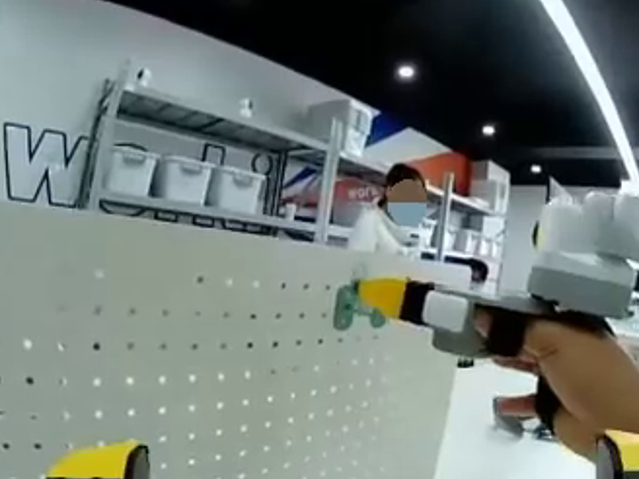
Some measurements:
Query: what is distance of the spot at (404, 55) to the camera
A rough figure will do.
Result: Approx. 3.4 m
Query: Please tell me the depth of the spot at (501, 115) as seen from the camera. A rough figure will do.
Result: Approx. 4.3 m
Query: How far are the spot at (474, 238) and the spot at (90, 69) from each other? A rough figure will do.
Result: Approx. 3.9 m
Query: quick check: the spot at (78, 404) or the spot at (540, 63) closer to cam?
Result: The spot at (78, 404)
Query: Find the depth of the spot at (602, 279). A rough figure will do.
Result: Approx. 0.2 m
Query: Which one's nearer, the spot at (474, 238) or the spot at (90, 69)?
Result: The spot at (90, 69)
